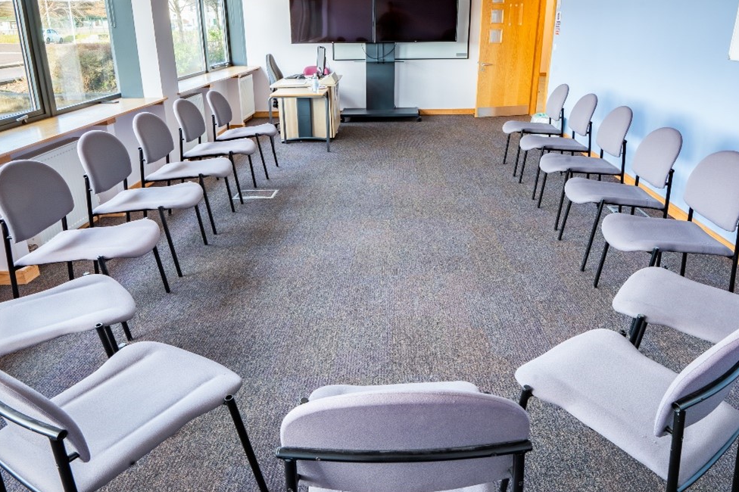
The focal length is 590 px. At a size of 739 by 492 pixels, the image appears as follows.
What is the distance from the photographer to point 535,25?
347 inches

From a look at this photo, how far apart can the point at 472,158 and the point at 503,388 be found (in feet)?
14.5

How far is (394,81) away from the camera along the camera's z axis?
9149 millimetres

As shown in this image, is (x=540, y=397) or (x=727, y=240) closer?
(x=540, y=397)

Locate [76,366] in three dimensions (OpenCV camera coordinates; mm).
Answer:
(-1290, 536, 2701)

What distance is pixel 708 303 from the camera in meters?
2.08

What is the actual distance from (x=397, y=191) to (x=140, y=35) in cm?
267

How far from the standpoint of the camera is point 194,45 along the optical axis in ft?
24.7

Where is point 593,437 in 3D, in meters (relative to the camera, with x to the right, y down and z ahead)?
(0.83, 0.71, 2.12)

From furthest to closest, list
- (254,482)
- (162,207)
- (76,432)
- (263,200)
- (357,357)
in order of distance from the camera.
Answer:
(263,200) > (162,207) > (357,357) > (254,482) > (76,432)

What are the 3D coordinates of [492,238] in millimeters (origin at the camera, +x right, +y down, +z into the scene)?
(878, -55, 4154)

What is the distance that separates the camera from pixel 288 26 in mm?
9040

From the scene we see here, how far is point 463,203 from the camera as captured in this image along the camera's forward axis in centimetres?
493

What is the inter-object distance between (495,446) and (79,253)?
2.28 meters

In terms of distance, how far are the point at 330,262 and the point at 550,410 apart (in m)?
1.87

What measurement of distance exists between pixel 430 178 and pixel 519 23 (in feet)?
14.3

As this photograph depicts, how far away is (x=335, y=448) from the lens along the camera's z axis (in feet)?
3.68

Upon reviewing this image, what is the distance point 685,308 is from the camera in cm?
204

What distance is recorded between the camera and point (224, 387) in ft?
5.60

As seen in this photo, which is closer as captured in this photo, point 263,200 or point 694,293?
point 694,293

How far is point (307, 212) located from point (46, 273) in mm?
1845

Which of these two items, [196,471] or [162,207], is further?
[162,207]

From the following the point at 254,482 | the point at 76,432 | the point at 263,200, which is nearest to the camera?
the point at 76,432
